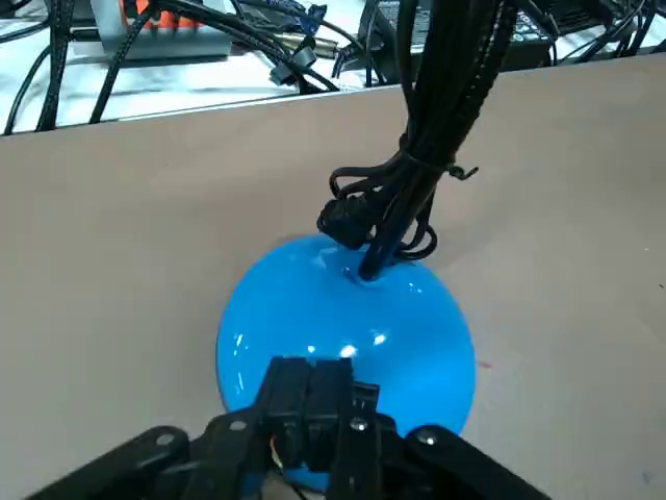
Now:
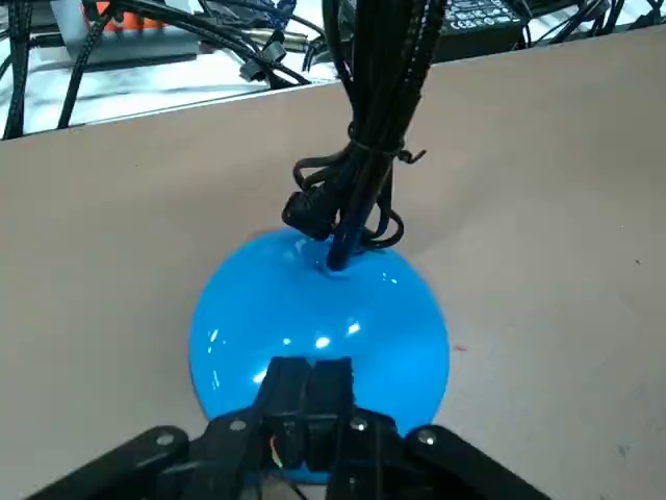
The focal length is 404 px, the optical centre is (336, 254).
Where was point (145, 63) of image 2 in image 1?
[177, 61]
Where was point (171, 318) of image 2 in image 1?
[198, 319]
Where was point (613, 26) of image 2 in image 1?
[638, 48]
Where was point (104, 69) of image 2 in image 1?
[138, 65]
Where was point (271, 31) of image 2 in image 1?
[302, 36]
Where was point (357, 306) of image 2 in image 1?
[384, 318]
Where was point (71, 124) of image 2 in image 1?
[103, 119]
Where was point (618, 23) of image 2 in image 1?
[643, 45]
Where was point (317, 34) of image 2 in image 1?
[348, 42]
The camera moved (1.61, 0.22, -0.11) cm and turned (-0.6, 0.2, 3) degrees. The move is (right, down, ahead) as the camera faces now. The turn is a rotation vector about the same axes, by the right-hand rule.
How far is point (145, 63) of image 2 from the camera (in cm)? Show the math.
Match in image 1: (177, 61)
Lens distortion: small
Without the rotation = (177, 61) rotated by (0.6, -0.2, -3) degrees = (165, 64)
Parallax in x = 165 - 145 = 20 px
Pixels from centre = 165 - 336 = -171 px
Depth = (focal length * move right - pixels from centre * move ahead) / parallax = (404 * 1.61 - (-171) * (-0.11)) / 20 = (650.44 - 18.81) / 20 = 631.63 / 20 = 31.6 cm
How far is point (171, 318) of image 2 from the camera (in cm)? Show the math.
Match in image 1: (198, 319)
Lens distortion: small
Without the rotation = (198, 319) rotated by (0.6, -0.2, -3) degrees = (200, 322)
Parallax in x = 200 - 171 = 29 px
Pixels from centre = 200 - 336 = -136 px
Depth = (focal length * move right - pixels from centre * move ahead) / parallax = (404 * 1.61 - (-136) * (-0.11)) / 29 = (650.44 - 14.96) / 29 = 635.48 / 29 = 21.9 cm
